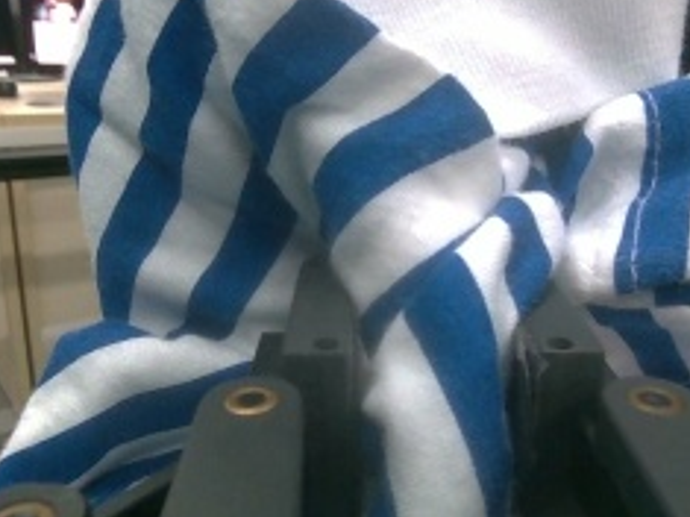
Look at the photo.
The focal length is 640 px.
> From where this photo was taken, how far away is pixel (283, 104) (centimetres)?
Depth: 8.3 centimetres.
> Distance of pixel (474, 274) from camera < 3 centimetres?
no
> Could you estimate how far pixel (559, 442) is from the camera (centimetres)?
Somewhere near 7.8 centimetres.
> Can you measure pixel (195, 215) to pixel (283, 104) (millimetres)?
Around 27 millimetres, point to point.
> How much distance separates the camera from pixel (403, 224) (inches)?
Approximately 3.2 inches.
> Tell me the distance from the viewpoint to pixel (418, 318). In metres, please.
I'd say 0.080 metres.
